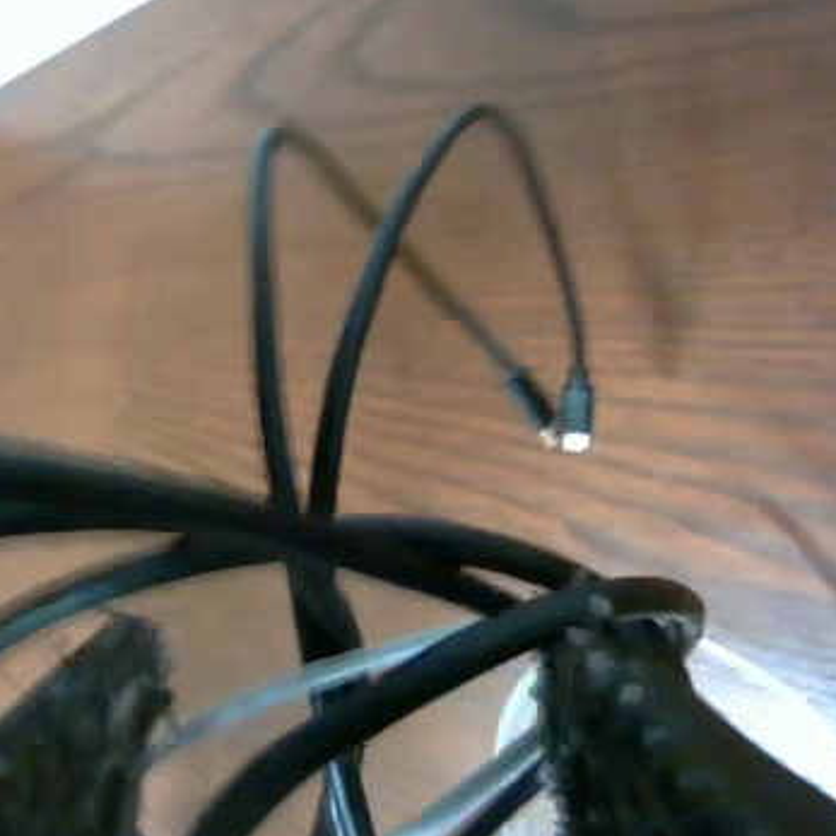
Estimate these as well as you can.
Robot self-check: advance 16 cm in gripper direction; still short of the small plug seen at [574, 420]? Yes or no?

yes

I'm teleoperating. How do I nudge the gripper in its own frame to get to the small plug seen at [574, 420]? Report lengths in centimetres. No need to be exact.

right by 10; down by 7; forward by 22

